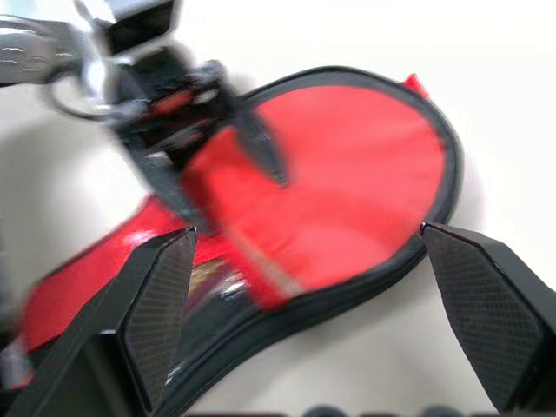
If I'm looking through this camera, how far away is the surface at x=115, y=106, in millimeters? 205 mm from the camera.
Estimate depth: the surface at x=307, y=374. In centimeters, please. That's 17.7 cm.
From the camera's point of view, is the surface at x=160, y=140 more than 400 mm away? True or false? false
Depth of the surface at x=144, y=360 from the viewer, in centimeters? 6.5 cm from the camera.
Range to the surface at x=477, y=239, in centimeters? The depth is 7.9 cm.
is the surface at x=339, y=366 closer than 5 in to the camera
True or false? false
